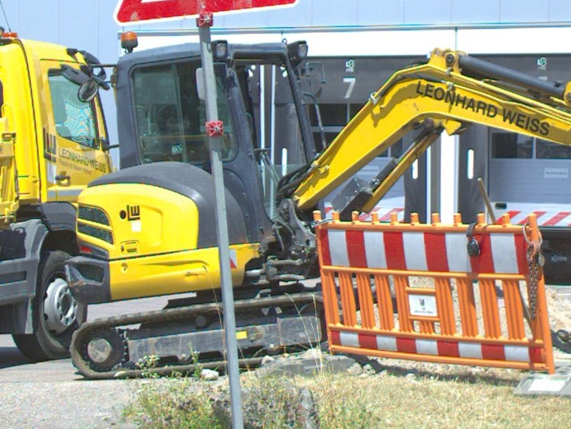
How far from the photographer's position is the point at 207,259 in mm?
16051

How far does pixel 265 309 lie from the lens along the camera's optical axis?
52.8 feet

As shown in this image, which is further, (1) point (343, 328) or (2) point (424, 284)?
(1) point (343, 328)

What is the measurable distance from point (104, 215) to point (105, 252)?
1.87ft

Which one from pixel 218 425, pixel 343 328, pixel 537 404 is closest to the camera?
pixel 218 425

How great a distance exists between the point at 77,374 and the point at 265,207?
200 cm

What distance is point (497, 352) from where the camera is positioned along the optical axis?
14190 millimetres

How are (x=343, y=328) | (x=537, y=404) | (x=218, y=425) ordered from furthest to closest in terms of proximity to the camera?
(x=343, y=328)
(x=537, y=404)
(x=218, y=425)

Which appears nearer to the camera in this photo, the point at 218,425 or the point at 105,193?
the point at 218,425

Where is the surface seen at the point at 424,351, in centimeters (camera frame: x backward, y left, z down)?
(-1442, -91, 89)

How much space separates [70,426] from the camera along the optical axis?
13.7 meters

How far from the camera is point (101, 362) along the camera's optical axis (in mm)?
16384

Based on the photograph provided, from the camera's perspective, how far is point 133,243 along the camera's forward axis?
53.8ft

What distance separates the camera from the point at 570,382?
13.5 metres

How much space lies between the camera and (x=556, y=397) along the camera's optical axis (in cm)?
1332

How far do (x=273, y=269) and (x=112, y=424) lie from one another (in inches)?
126

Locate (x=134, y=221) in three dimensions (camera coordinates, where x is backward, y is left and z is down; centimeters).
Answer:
(-1639, 113, 5)

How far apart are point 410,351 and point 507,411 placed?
66.8 inches

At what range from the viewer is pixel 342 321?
15715 millimetres

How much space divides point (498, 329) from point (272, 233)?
194 centimetres

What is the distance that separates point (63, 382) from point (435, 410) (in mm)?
3950

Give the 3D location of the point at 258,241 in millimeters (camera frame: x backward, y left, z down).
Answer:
(-16075, 201, 192)

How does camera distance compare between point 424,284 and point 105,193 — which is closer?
point 424,284
